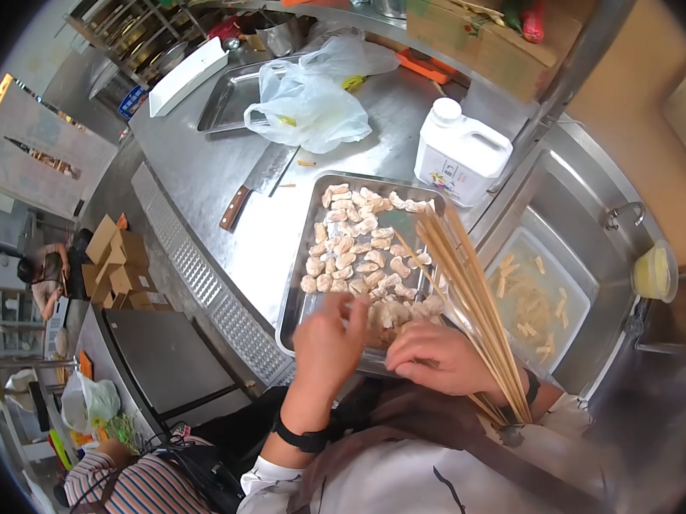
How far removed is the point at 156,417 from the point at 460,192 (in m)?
1.25

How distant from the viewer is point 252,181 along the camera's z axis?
636mm

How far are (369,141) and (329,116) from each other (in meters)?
0.14

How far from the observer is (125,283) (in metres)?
1.41

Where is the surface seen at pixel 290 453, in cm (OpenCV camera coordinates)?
(-6.9, 24.0, 25.5)

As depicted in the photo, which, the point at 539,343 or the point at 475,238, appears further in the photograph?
the point at 539,343

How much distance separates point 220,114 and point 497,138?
0.81 m

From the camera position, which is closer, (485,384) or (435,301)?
(485,384)

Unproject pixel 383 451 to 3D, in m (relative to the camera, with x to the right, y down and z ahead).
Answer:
(0.040, 0.205, 0.222)

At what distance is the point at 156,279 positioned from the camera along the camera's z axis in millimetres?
1747

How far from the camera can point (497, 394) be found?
0.24m

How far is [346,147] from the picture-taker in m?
0.62

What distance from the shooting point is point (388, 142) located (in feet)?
1.95

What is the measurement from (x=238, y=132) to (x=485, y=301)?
0.77 meters

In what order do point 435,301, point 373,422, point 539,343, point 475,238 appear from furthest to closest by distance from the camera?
point 539,343 → point 475,238 → point 435,301 → point 373,422

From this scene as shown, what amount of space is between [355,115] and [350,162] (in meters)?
0.12

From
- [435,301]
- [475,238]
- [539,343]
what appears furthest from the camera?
[539,343]

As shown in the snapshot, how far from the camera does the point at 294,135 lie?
52.7 centimetres

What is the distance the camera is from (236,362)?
152.2 cm

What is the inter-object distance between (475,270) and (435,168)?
265 millimetres

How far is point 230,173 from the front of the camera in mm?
676

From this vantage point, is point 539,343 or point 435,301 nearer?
point 435,301

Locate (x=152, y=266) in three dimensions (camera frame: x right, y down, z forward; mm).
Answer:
(-1600, 71, 1791)
